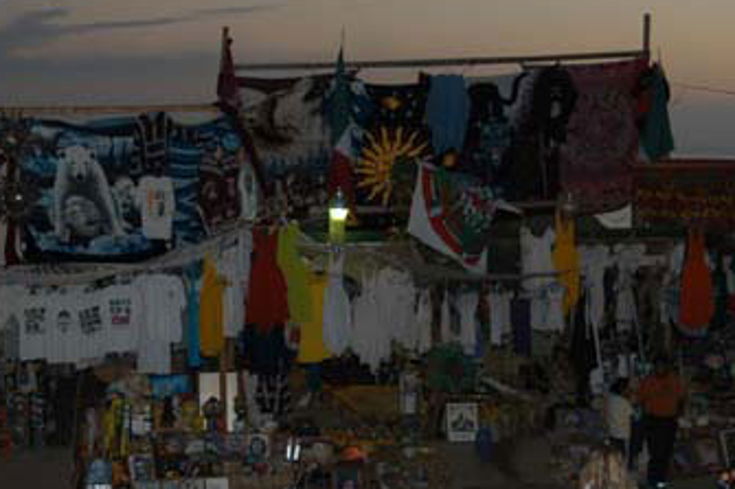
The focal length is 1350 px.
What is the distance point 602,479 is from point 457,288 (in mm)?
8467

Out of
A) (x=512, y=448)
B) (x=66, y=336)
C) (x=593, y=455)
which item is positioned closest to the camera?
(x=593, y=455)

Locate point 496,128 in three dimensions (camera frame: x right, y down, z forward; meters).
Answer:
(1.47, -1.32, 15.66)

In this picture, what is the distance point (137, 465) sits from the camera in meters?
14.7

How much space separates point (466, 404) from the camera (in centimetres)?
1708

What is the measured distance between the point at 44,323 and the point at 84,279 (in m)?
0.67

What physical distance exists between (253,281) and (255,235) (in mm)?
506

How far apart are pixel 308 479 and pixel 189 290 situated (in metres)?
2.46

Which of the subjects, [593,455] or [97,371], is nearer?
[593,455]

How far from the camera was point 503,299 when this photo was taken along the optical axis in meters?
16.8

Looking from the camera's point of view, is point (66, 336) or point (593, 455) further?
point (66, 336)

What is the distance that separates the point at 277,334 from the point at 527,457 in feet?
13.6

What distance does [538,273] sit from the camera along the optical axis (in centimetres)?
1630

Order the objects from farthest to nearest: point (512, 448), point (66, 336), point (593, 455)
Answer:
point (512, 448) > point (66, 336) > point (593, 455)

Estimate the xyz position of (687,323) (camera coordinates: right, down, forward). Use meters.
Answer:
(3.99, 0.99, 17.09)

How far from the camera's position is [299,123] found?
15.1 meters

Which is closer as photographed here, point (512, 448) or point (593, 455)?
point (593, 455)

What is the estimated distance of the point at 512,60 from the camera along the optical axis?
15608mm

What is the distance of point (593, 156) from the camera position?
15.9 metres

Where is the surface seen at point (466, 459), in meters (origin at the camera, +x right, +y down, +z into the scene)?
(1.24, 2.70, 16.93)

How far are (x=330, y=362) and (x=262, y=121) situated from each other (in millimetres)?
3261

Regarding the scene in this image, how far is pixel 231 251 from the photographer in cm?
1483

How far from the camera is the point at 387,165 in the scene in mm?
15318
